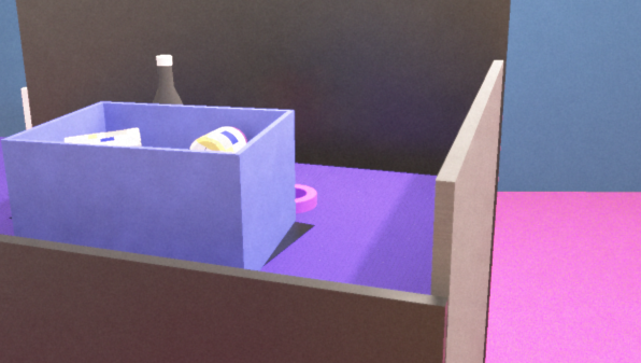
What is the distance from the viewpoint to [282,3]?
173.1 centimetres

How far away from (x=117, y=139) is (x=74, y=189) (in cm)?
14.4

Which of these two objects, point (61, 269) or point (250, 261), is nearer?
point (61, 269)

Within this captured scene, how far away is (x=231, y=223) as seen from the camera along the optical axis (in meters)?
1.019

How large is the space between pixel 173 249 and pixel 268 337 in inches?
13.06

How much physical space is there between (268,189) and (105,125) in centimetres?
42.3

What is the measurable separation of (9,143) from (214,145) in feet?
1.062

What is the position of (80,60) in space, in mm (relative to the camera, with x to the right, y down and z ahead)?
(-709, -355, 1973)

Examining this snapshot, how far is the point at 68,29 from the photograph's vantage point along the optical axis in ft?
6.407

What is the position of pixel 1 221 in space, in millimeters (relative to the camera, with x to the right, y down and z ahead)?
(-630, 78, 1334)

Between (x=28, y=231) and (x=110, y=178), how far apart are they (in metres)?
0.189

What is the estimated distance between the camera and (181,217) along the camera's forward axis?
1.036 metres

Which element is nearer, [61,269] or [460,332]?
[61,269]

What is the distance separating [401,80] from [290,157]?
0.552 metres

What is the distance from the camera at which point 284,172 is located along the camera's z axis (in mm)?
1223

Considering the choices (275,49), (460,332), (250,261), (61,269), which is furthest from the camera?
(275,49)

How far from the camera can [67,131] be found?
48.15 inches

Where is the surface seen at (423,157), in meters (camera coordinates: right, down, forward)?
(0.266, -0.061, 1.743)

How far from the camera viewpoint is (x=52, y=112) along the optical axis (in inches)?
81.14

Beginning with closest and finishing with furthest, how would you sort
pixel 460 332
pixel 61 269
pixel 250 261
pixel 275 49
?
pixel 61 269 < pixel 460 332 < pixel 250 261 < pixel 275 49

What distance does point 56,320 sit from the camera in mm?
876

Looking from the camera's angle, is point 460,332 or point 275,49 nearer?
point 460,332

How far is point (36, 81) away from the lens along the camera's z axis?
2044 millimetres
